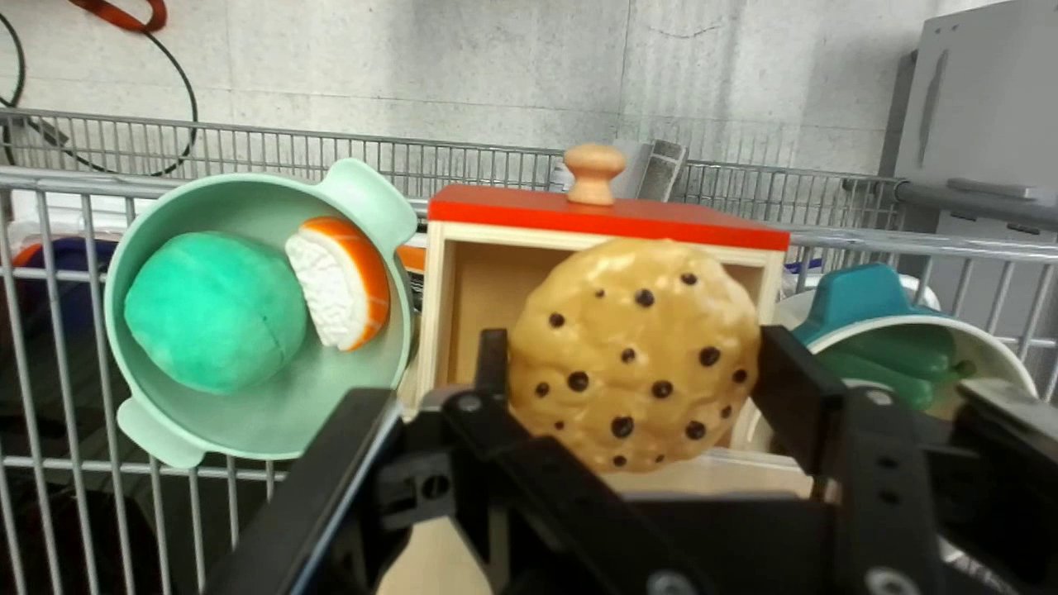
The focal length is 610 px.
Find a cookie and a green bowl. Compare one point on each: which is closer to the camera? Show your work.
Cookie: pixel (636, 364), depth ~ 15.4 cm
Green bowl: pixel (269, 442), depth ~ 25.8 cm
Depths: 15.4 < 25.8
Closer to the camera: cookie
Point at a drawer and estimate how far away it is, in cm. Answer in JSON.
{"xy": [512, 210], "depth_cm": 18.6}
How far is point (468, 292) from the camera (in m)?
0.274
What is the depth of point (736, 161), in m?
0.968
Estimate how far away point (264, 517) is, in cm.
9.0
